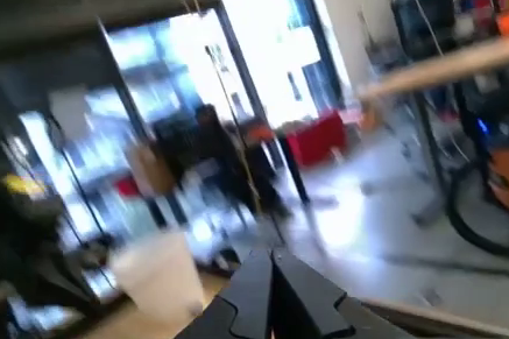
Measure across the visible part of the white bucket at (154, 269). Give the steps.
Physical size: about 12.1 cm
Opposite edges: (127, 294), (195, 267)
Size in pixels = sqrt((195 - 127)^2 + (294 - 267)^2) = 73 px
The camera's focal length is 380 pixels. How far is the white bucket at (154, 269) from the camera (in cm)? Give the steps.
Distance from the camera = focal length * physical size / size in pixels = 380 * 12.1 / 73 = 63.0 cm
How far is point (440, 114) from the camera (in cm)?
375.0
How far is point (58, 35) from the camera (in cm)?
342.7
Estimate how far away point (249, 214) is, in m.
3.78
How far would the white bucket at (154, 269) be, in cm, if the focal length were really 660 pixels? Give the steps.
Distance from the camera = focal length * physical size / size in pixels = 660 * 12.1 / 73 = 109.4 cm
